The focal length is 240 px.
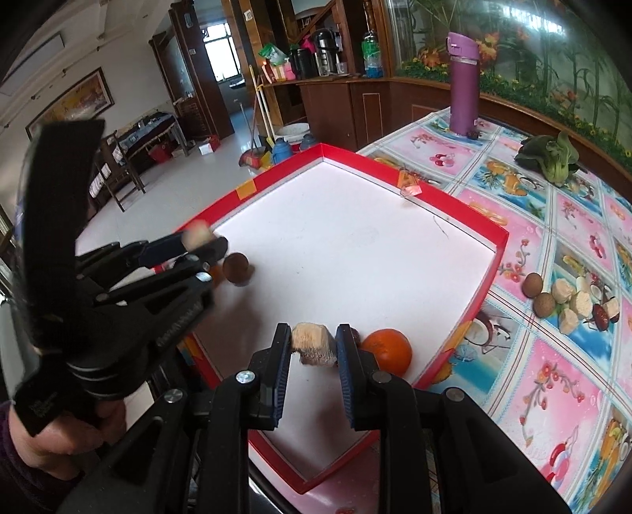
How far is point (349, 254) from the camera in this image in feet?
0.703

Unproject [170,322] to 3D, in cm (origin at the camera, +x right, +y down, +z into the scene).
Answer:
(-6.0, 2.3, 8.8)

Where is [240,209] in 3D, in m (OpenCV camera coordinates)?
(-0.087, -0.069, 0.276)

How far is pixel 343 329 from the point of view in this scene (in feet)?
0.372

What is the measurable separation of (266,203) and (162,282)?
0.193m

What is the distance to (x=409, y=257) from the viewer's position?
203mm

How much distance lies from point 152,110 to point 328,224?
4.976 metres

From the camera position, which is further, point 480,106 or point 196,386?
point 480,106

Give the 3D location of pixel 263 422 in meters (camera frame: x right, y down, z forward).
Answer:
(-0.016, 0.049, 0.065)

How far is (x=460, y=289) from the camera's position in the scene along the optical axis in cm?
17.5

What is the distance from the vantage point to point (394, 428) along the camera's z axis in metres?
0.053

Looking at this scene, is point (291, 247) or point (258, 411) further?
point (291, 247)

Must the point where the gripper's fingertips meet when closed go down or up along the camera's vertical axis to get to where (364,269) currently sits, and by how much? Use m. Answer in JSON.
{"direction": "up", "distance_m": 0.035}

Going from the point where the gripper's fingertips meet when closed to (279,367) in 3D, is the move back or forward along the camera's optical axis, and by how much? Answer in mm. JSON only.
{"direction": "back", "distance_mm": 43}

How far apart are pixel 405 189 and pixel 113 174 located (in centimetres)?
368.3

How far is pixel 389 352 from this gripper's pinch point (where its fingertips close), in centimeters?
4.5

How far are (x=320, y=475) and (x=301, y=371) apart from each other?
0.245ft

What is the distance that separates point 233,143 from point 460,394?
329.6 cm

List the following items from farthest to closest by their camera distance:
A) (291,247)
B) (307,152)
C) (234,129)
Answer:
(234,129) → (307,152) → (291,247)

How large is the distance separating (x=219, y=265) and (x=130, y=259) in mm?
90

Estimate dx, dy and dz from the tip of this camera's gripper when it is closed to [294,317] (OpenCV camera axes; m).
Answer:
(-0.016, 0.002, 0.054)

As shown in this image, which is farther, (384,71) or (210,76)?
(210,76)

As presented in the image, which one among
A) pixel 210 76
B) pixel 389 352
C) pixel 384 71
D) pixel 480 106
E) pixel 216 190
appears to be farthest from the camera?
pixel 210 76

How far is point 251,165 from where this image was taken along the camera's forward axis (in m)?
2.068

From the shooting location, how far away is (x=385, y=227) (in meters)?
0.229

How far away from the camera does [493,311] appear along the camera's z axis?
158mm

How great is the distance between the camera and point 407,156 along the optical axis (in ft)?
1.058
